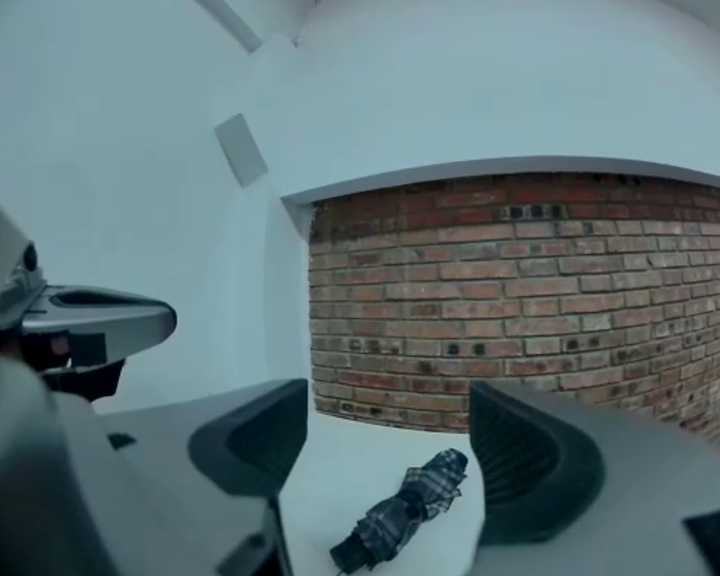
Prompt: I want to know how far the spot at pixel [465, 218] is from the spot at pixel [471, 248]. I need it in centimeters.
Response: Just about 10.0 cm.

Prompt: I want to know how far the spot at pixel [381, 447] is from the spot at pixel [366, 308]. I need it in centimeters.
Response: Just about 42.3 cm.

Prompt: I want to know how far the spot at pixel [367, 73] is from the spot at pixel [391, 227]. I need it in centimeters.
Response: Just about 60.0 cm.

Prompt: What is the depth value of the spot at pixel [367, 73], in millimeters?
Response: That's 596 mm.

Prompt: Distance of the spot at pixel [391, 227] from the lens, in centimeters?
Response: Approximately 71.0 cm.

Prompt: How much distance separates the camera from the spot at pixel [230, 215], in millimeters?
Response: It's 696 mm away.

